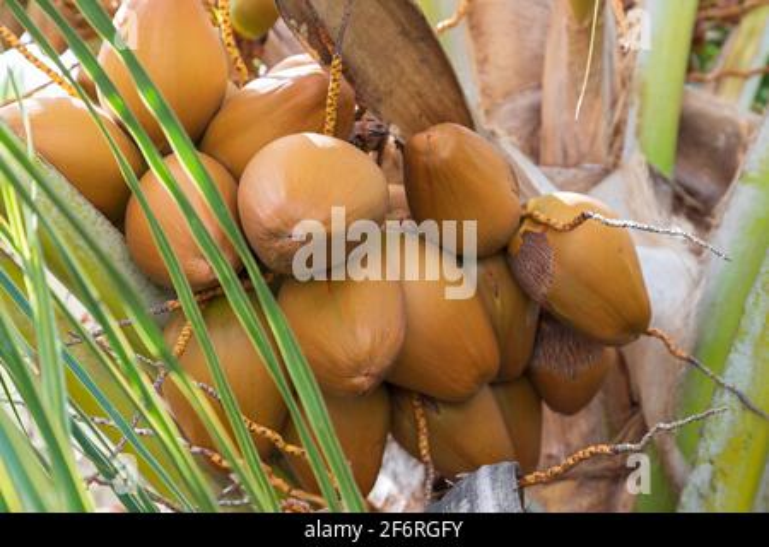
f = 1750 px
**Question:** From the camera's point of view, is the coconut stem seen at [609, 450] more than 9 ft away?
**Answer:** No

**Question:** Give the 3D distance separating the coconut stem seen at [609, 450] and the coconut seen at [441, 329].
**Answer:** 0.9 ft

**Question:** depth from camera for the coconut seen at [441, 329]
**Answer:** 7.3 ft

**Question:** So is pixel [359, 240] further from the camera than 5 ft, would you say?
**Answer:** Yes

**Question:** Camera distance of pixel [522, 364]?
**Answer:** 7.9 ft

**Question:** Estimate depth: pixel [243, 141].
**Answer:** 7.3 ft

**Question:** From this vantage point, how far off is pixel [405, 127]?
**Answer:** 7.6 ft

**Question:** how far away is pixel [243, 141] from pixel [359, 240]
**Answer:** 0.7 ft

